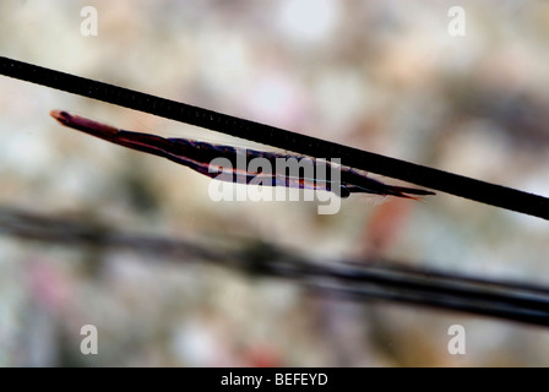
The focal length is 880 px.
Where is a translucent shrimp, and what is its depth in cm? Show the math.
Position in the image: (234, 162)
Endpoints: (50, 114), (425, 195)
Size in the image = sqrt((425 - 50)^2 + (195 - 114)^2) = 384 px
Real size: about 2.4 cm
Depth = focal length * real size / size in the image = 880 * 2.4 / 384 = 5.5 cm
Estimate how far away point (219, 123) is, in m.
0.047
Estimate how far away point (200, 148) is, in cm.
5.5
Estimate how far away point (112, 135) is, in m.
0.056
